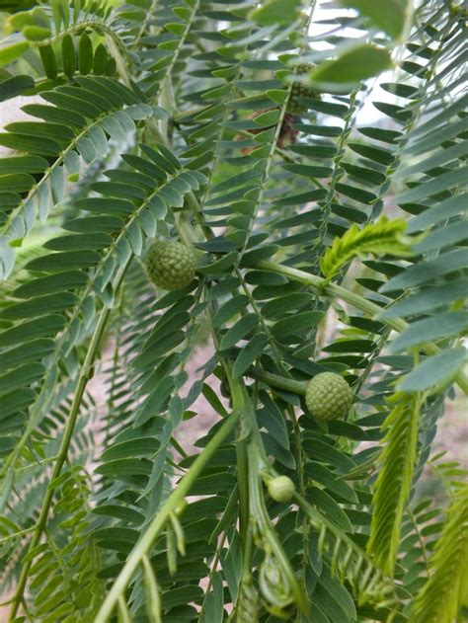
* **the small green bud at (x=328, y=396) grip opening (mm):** 13
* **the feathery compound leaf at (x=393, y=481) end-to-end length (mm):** 39
